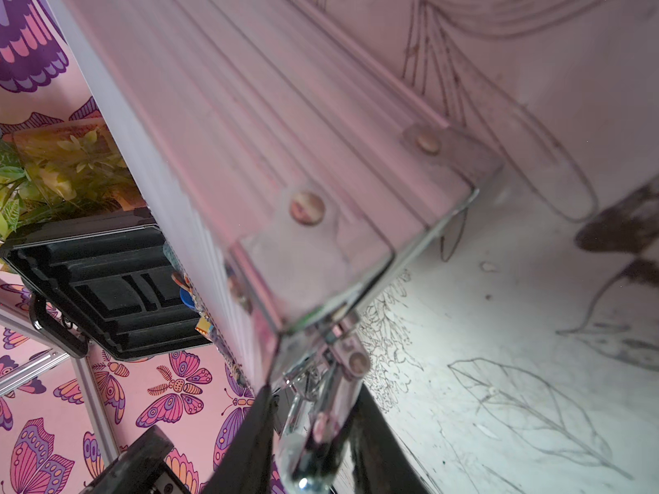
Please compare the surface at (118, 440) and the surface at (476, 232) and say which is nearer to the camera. The surface at (476, 232)
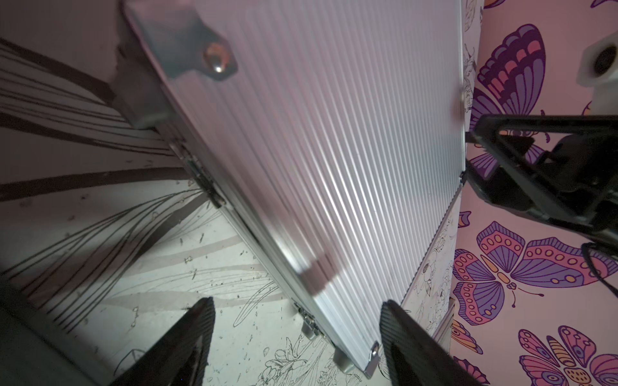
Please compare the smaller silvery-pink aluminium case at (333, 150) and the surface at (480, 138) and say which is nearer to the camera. The smaller silvery-pink aluminium case at (333, 150)
